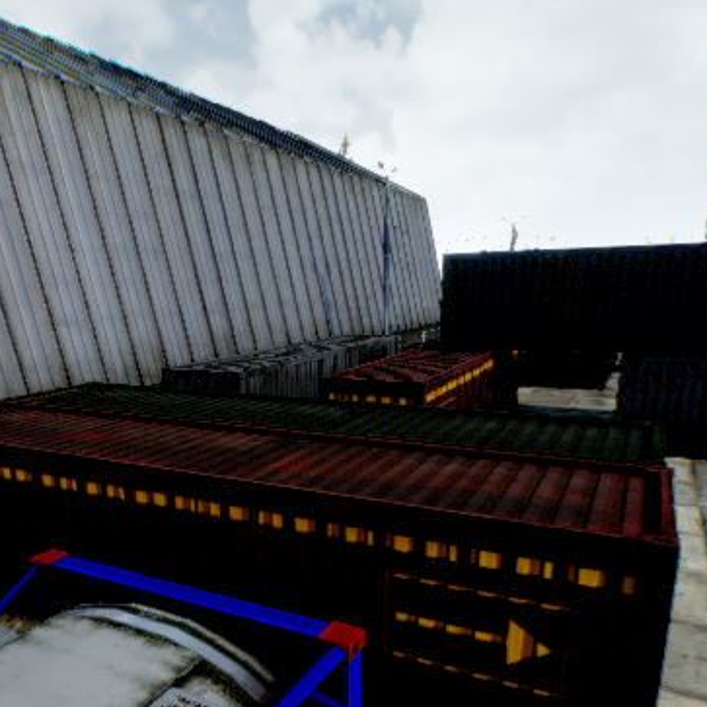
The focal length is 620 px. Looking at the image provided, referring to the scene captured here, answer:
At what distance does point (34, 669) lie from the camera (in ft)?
11.1

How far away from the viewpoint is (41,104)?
19.3 metres

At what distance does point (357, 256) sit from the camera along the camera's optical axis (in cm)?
3866

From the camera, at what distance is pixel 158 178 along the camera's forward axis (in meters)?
23.5

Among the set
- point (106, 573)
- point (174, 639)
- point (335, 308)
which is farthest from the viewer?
point (335, 308)

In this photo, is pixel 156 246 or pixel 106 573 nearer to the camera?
pixel 106 573

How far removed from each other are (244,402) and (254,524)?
576 cm

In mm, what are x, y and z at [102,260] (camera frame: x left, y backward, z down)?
(8065, -20014, -2860)

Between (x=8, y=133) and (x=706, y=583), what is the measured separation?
20.0m

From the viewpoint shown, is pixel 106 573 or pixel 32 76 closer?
pixel 106 573

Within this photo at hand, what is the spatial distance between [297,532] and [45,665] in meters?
3.61

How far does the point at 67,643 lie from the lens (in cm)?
368

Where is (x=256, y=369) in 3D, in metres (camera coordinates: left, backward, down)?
(2.71, -17.05, 0.51)

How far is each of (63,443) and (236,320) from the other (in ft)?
55.4

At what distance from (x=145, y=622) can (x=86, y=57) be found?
3480 centimetres

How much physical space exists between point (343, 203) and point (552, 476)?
32382 millimetres

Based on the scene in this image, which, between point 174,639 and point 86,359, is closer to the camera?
point 174,639

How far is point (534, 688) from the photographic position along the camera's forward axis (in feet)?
19.3

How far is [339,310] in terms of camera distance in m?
35.1

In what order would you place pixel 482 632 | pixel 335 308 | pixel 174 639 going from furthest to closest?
pixel 335 308 → pixel 482 632 → pixel 174 639

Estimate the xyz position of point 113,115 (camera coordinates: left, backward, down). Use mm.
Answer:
(8180, -22059, -7806)

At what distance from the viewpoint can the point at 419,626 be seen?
6321 mm

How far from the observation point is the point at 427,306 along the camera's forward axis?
49113 mm
